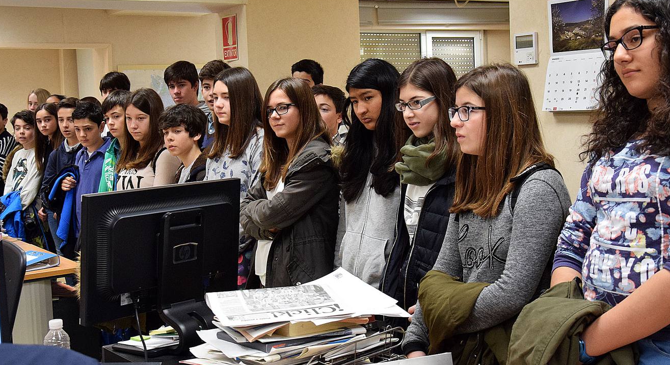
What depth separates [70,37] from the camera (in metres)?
9.09

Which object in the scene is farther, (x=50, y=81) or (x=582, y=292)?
(x=50, y=81)

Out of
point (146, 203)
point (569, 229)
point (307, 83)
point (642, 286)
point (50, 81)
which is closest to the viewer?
point (642, 286)

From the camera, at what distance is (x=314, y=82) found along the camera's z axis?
17.3 feet

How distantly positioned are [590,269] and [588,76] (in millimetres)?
2002

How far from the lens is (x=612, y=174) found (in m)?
1.46

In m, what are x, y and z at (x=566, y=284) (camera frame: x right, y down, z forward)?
(0.49, 0.21, 1.52)

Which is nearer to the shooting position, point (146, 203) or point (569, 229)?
point (569, 229)

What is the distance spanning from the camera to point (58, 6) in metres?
5.92

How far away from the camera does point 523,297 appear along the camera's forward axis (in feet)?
5.58

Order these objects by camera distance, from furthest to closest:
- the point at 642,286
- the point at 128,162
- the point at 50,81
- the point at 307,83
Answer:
the point at 50,81, the point at 128,162, the point at 307,83, the point at 642,286

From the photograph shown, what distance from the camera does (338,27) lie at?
21.1 feet

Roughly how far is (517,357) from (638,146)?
1.59 ft

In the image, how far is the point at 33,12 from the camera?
885 cm

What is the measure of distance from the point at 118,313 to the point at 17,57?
970 cm

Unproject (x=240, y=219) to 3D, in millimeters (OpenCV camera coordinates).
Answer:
(-364, 142, 2798)

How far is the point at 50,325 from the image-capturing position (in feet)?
6.09

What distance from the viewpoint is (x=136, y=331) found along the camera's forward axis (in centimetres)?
304

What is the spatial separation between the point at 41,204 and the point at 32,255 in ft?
5.91

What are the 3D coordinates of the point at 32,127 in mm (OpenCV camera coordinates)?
(-2262, -414, 5418)

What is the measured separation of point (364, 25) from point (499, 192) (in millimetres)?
8342

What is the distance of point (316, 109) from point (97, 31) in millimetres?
7246

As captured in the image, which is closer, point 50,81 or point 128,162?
point 128,162
